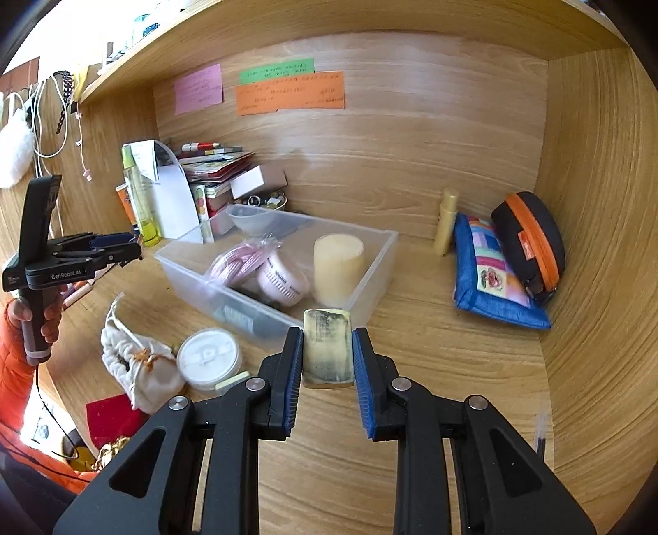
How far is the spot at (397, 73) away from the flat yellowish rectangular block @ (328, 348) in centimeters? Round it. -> 37
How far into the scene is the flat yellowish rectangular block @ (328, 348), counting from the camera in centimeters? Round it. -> 12
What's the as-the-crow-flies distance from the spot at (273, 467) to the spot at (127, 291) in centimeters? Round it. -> 36
